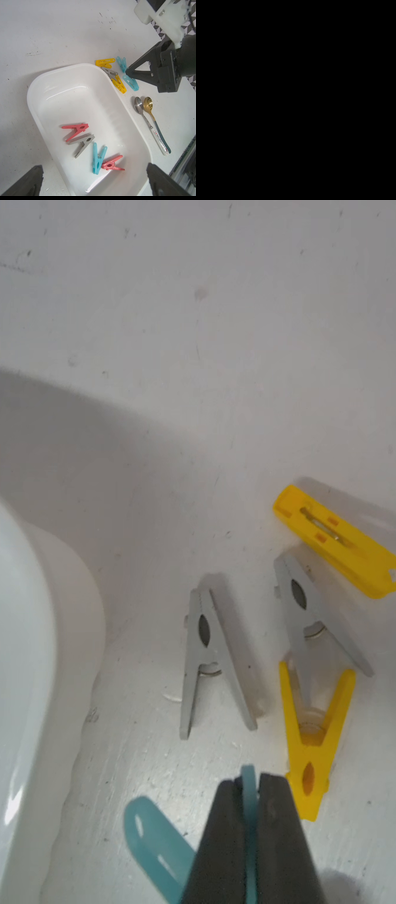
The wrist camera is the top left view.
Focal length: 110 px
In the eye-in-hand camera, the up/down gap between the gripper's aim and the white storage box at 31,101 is 0.6 centimetres up.
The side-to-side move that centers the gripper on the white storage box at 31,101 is 9.5 centimetres to the left.
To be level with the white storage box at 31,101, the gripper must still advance 10.5 centimetres.
